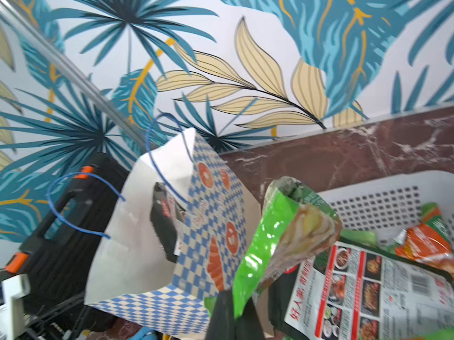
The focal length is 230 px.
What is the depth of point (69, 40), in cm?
69.6
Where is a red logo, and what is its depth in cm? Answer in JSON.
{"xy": [205, 174], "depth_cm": 39.3}
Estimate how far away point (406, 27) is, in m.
0.474
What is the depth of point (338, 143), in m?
0.618
